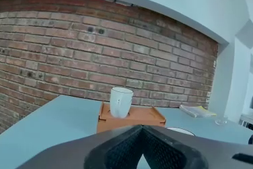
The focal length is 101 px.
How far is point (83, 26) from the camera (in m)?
0.558
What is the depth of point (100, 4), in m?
0.568
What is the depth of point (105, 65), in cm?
61.7
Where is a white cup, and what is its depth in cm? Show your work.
Location: (121, 103)
Edges: (110, 100), (130, 104)
Apparent size = √((130 − 110)² + (104 − 100)²) = 20 px
Actual size ≈ 6.7 cm
Distance = focal length × actual size ÷ apparent size = 101 × 6.7 ÷ 20 = 33.8 cm
